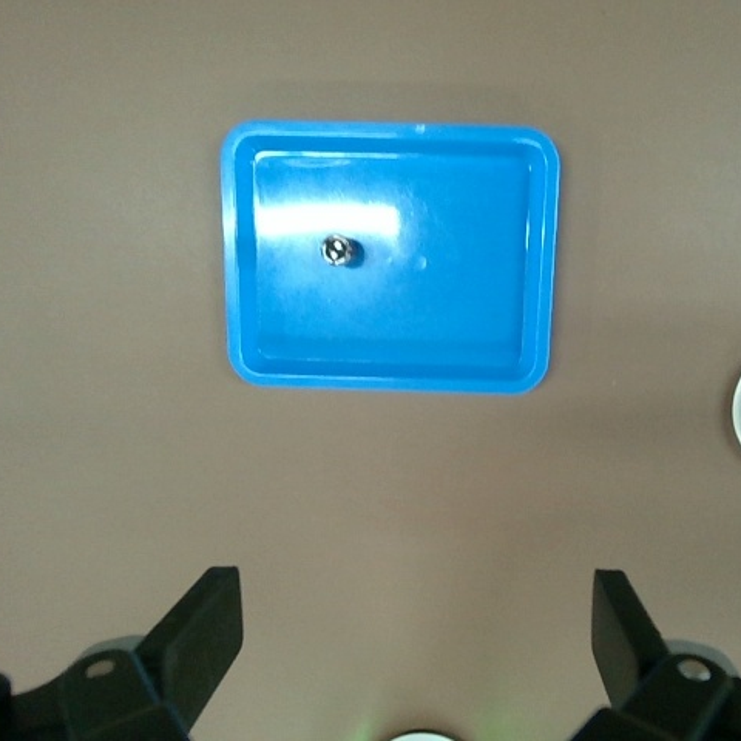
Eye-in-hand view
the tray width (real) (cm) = 33.1
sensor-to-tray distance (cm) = 61.3
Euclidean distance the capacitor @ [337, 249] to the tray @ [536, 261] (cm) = 20.0
